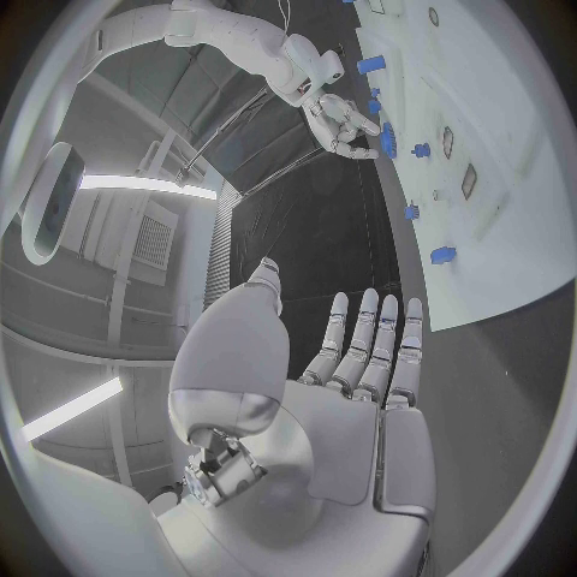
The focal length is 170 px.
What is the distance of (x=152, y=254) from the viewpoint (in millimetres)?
1862

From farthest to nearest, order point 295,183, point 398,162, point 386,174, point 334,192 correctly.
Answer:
point 295,183, point 334,192, point 386,174, point 398,162

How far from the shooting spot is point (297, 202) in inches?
45.79

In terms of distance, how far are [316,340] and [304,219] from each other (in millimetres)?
661

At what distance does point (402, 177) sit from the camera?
234mm

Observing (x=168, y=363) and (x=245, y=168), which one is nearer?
(x=245, y=168)

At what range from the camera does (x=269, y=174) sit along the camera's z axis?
1.472 m

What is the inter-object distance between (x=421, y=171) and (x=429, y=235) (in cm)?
6.9

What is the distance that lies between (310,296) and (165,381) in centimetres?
226.4

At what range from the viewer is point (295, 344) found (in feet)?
3.472

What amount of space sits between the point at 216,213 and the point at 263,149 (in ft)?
3.883

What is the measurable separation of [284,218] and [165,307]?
6.941ft

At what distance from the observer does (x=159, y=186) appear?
1.248 m

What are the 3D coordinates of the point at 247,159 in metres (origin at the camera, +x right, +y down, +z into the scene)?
(-0.402, -0.960, 1.300)

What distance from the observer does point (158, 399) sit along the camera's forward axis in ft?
5.545

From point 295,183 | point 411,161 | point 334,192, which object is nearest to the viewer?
point 411,161

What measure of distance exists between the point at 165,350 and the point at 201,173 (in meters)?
2.239

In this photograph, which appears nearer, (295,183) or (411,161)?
(411,161)

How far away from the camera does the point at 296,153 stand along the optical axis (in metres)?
1.269

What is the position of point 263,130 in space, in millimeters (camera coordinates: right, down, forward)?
(-216, -1025, 1074)

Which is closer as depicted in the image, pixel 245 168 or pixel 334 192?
pixel 334 192

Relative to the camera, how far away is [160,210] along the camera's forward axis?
6.129ft

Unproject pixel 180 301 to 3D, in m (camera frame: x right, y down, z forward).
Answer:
(-1.613, 0.136, 2.094)
